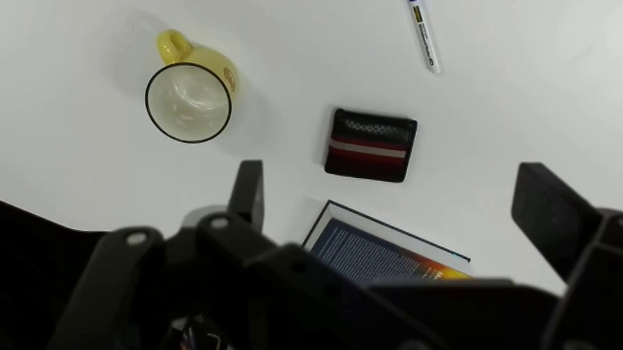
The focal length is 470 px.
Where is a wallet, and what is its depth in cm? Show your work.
Location: (370, 138)
Edges: (329, 140), (411, 152)
Size in pixels = √((411 - 329)² + (152 - 140)²) = 83 px
Real size ≈ 10.7 cm
Depth = focal length × real size / size in pixels = 470 × 10.7 / 83 = 60.6 cm
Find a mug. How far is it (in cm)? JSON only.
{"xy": [191, 89], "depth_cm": 59.4}
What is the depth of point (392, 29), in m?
0.561
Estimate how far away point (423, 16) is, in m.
0.542
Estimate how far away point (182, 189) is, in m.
0.666
